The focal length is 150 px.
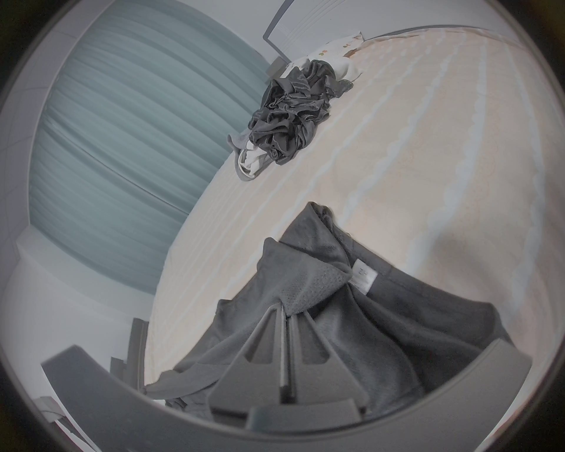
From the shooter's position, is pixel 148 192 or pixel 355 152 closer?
pixel 355 152

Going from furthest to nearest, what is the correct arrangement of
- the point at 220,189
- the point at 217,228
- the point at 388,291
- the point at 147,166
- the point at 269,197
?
the point at 147,166 > the point at 220,189 > the point at 217,228 > the point at 269,197 > the point at 388,291

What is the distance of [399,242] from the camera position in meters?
0.10

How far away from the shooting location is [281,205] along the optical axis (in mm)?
240

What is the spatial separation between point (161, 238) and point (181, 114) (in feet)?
4.38

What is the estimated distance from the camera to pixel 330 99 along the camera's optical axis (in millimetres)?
316

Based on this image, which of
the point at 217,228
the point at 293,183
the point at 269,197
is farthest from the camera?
the point at 217,228

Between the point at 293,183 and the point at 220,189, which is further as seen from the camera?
the point at 220,189

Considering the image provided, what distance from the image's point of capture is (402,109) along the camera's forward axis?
0.15m

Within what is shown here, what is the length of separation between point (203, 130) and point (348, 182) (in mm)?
1525

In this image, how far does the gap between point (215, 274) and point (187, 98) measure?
157.4 cm

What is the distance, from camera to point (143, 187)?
1163 millimetres

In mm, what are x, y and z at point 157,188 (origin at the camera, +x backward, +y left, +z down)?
(-1234, 1242, -375)

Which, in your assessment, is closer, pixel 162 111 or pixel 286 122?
pixel 286 122

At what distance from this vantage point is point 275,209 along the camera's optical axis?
0.807 ft

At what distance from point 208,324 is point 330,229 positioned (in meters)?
0.27

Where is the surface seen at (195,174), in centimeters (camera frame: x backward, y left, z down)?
(-133.0, 85.5, -50.5)

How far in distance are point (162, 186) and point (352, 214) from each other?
1715mm

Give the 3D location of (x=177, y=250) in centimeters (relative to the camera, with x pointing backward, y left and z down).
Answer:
(-81.3, 63.7, 14.5)

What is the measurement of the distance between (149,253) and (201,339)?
197.8cm

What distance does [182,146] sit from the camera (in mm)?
1155

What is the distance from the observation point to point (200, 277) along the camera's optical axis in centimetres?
34.5

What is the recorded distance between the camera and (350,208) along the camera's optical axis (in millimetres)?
148
